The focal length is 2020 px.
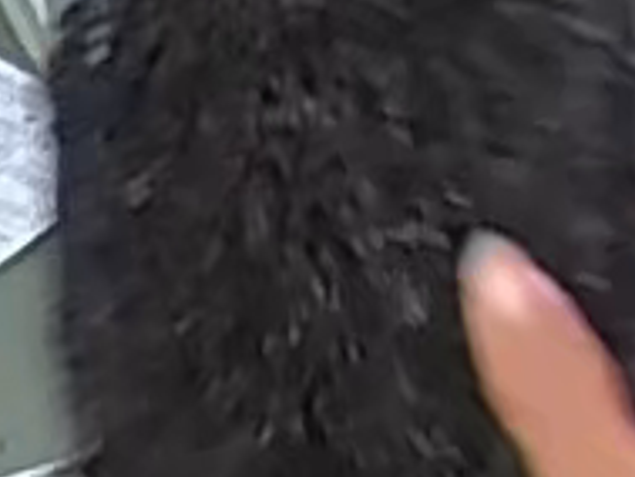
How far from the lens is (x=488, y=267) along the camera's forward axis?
395 mm

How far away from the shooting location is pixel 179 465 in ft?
1.543

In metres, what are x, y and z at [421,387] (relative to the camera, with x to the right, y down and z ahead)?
(0.021, 0.030, 0.413)

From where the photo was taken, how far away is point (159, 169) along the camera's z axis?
48.6 centimetres

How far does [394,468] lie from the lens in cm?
41.9

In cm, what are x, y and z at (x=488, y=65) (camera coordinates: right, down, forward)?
(3.4, -3.4, 39.9)

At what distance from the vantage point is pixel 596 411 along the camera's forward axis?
37.5cm

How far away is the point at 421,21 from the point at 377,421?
0.274 ft

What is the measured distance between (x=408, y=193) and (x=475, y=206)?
18mm

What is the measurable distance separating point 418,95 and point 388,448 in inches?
2.89

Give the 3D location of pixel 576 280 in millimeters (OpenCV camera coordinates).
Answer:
(49, 8, 388)

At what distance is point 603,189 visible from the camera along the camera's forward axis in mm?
384

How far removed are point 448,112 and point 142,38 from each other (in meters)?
0.124

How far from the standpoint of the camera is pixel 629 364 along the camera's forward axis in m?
0.384

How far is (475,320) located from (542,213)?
2.5 cm

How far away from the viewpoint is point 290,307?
0.443 metres

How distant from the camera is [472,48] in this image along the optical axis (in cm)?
40.1

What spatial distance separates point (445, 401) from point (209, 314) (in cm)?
7.7
